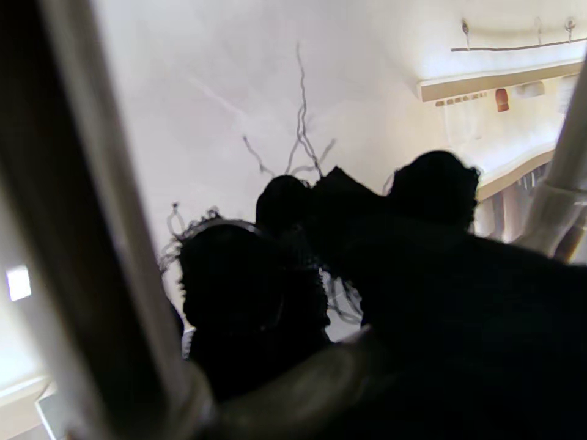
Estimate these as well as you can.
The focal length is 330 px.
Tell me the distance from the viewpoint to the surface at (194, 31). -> 30.8 centimeters
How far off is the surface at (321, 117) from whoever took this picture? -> 40.1 centimeters
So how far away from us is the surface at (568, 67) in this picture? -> 70.5 centimeters
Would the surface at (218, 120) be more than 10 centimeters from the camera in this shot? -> Yes
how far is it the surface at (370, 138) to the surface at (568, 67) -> 54.8 centimeters
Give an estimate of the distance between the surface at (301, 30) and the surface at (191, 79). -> 13.9 centimeters
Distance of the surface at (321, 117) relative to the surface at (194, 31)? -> 16.6 centimeters
